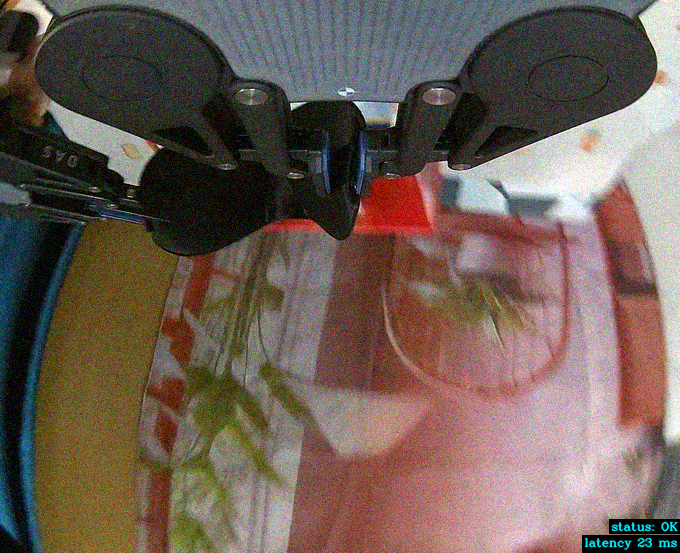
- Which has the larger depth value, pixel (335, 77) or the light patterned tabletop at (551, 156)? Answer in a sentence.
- Given pixel (335, 77) and the light patterned tabletop at (551, 156), the farther one from the lens is the light patterned tabletop at (551, 156).
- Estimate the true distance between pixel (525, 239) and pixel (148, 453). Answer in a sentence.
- A straight line from pixel (525, 239) to pixel (148, 453) would be 94.3 cm long.
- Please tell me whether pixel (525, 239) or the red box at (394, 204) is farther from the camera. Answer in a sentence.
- Between pixel (525, 239) and the red box at (394, 204), the object deeper in the scene is pixel (525, 239).
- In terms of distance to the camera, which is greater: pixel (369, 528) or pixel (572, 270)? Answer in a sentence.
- Of pixel (369, 528) and pixel (572, 270), the one farther from the camera is pixel (572, 270).
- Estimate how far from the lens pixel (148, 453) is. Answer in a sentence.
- The distance between the lens and pixel (148, 453) is 49.7 cm.
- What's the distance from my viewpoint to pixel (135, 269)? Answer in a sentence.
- Pixel (135, 269) sits 63.3 cm from the camera.
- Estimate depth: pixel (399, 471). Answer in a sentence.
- In this image, the depth of pixel (399, 471) is roughly 45.7 cm.
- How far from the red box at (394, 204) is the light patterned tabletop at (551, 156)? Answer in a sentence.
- Between the light patterned tabletop at (551, 156) and the red box at (394, 204), the distance is 25.0 cm.
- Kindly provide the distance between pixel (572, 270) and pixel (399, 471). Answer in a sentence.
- distance from pixel (572, 270) to pixel (399, 471) is roughly 54.4 cm
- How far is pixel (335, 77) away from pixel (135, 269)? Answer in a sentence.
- A straight line from pixel (335, 77) to pixel (135, 269) would be 75.8 cm long.
